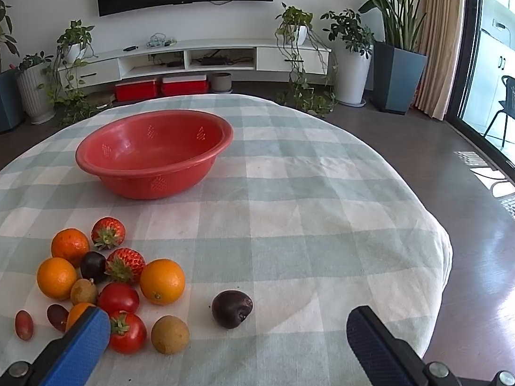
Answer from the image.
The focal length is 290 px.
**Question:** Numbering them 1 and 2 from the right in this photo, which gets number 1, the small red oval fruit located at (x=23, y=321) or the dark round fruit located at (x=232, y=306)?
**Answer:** The dark round fruit.

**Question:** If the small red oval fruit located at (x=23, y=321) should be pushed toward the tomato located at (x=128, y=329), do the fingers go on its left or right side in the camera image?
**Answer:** Left.

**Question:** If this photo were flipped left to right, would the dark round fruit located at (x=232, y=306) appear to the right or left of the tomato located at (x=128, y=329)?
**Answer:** Left.

